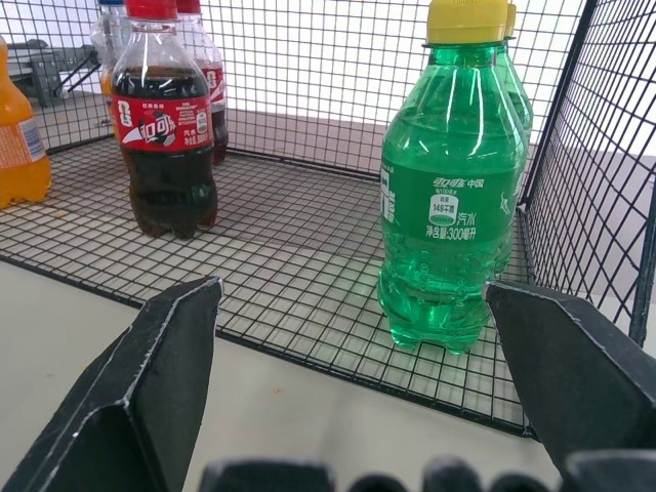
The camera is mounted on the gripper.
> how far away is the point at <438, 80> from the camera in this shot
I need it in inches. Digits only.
6.5
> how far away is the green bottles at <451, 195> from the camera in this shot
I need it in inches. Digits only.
6.6
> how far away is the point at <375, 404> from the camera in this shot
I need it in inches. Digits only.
7.3
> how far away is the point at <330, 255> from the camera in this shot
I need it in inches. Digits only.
11.6
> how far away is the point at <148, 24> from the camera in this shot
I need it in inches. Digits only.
9.8
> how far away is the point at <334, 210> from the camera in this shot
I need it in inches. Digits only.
14.2
